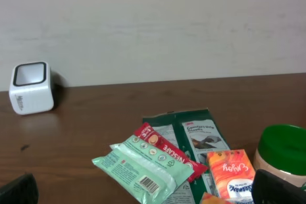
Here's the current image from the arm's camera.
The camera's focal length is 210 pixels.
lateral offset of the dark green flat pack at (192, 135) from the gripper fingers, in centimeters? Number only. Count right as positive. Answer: 8.8
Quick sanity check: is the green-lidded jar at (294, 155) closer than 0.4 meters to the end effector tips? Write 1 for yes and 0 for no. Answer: 1
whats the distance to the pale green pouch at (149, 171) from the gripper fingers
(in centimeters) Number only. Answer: 20.1
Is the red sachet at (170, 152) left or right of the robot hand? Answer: right
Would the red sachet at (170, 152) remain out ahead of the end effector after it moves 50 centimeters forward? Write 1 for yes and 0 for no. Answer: 0
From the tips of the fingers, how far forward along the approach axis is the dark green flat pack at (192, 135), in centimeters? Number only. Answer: 25.1
